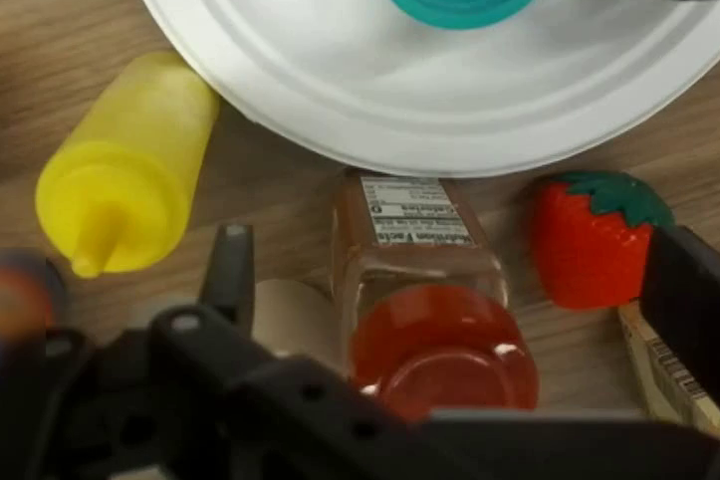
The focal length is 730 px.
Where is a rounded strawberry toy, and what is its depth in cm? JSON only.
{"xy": [600, 211], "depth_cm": 23.2}
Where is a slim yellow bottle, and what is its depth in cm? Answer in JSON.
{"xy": [122, 168], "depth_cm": 16.2}
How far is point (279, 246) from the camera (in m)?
0.271
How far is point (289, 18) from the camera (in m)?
0.238
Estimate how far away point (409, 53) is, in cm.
24.5
